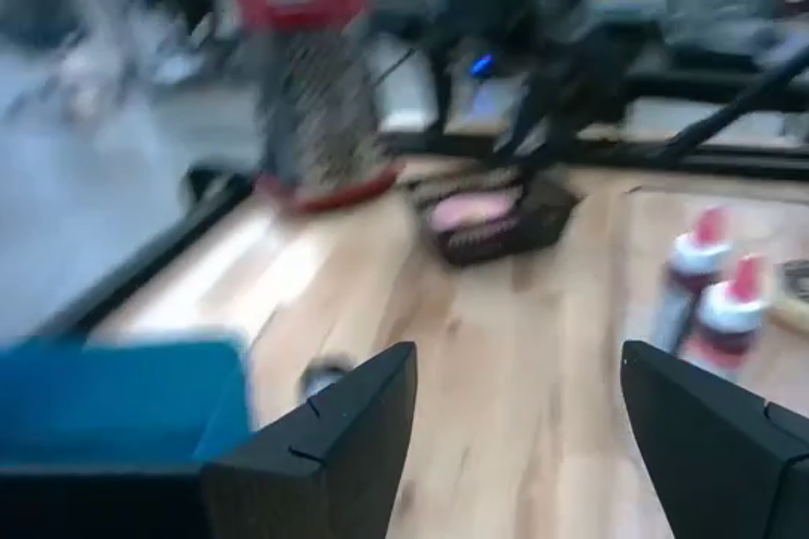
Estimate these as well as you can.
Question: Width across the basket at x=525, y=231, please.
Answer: 15.6 cm.

